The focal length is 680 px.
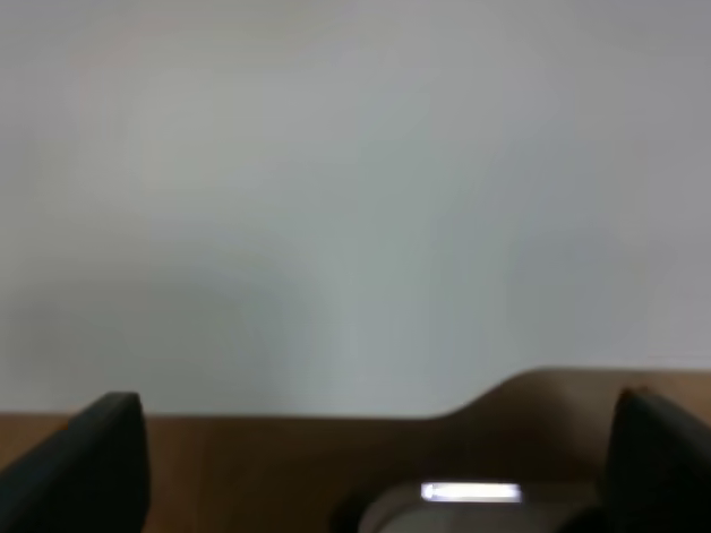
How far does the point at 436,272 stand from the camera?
334 mm

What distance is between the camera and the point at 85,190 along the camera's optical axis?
1.077 ft

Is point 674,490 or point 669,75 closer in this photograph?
point 674,490

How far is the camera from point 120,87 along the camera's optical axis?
33.2 cm

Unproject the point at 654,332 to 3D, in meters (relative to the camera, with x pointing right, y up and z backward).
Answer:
(0.146, -0.032, -0.336)

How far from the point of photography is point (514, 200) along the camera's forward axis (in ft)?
1.111

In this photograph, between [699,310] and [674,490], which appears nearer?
[674,490]

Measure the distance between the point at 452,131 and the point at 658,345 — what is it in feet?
0.477

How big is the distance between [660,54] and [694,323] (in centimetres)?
13.6

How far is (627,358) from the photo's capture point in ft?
1.098

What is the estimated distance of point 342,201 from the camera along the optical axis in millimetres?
334

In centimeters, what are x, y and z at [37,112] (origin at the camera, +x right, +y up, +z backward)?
(-14.9, 7.2, -32.9)

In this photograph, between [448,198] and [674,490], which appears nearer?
[674,490]

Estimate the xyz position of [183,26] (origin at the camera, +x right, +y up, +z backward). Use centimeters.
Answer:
(-8.3, 11.6, -33.6)

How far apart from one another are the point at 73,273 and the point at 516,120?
22.6cm

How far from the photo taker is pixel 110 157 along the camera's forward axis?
0.330 meters

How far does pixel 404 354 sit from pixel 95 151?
0.577 ft

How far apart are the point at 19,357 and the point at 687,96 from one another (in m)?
0.347

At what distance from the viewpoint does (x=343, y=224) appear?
1.093ft

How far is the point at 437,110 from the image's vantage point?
1.117 feet
